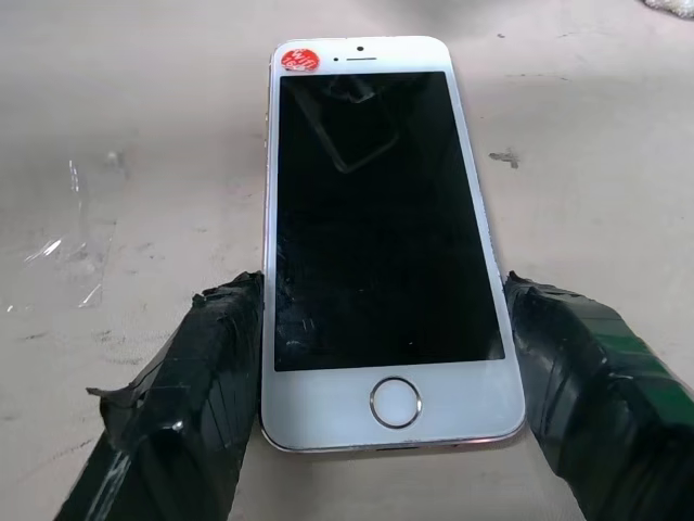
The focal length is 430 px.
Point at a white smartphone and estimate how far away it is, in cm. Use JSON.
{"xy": [388, 352], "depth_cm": 9.3}
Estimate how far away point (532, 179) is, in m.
0.125
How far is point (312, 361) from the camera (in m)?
0.092
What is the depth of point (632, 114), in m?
0.138
